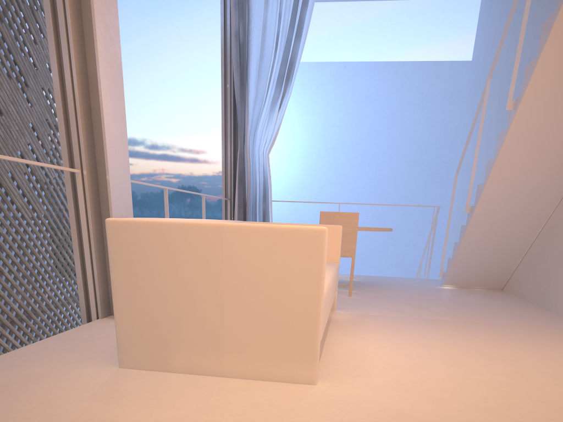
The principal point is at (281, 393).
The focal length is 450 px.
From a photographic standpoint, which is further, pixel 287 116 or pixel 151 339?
pixel 287 116

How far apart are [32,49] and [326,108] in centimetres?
603

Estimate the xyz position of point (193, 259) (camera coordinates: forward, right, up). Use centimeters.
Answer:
(100, -19, 29)

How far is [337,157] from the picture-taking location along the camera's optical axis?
8.54m

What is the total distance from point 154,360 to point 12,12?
3.86 meters

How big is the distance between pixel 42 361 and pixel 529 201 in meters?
2.22

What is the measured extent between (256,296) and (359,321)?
0.85 m

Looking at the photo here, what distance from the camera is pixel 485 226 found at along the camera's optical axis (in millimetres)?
2346

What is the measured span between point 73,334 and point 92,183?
52cm

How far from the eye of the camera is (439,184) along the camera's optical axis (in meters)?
8.43

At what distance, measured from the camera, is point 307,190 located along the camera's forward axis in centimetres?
882

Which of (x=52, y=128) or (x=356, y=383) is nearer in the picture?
(x=356, y=383)

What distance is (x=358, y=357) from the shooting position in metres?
1.29

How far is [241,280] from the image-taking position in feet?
3.28

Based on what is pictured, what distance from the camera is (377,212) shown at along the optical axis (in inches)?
345

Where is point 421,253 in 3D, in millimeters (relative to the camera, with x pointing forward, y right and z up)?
(8890, 2750, 2748)

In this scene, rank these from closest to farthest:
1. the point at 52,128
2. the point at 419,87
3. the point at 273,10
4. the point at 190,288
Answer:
the point at 190,288 → the point at 273,10 → the point at 52,128 → the point at 419,87

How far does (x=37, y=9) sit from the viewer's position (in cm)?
362

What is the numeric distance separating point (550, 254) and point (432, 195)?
7182 millimetres

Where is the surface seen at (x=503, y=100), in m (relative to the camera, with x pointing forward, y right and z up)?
(3.18, 1.57, 2.06)

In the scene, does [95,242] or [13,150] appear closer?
[95,242]

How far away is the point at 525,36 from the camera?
2842 mm

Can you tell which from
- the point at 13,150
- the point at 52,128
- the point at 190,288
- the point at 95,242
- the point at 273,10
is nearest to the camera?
the point at 190,288
